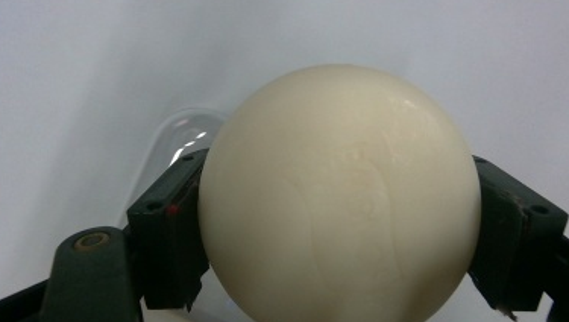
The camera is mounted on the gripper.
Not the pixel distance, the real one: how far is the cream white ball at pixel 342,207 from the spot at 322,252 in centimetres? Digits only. 1.1
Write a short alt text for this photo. A robot gripper's dark jaws hold a smooth, pale round object above a white surface.
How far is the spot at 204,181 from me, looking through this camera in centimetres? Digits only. 8.1
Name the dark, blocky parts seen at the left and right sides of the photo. gripper jaws
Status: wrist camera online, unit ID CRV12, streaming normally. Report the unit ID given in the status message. The unit ID is CRV12.
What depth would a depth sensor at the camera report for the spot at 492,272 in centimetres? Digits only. 7.3
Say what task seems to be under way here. The gripper seems to be picking up or moving something it holds between its jaws.
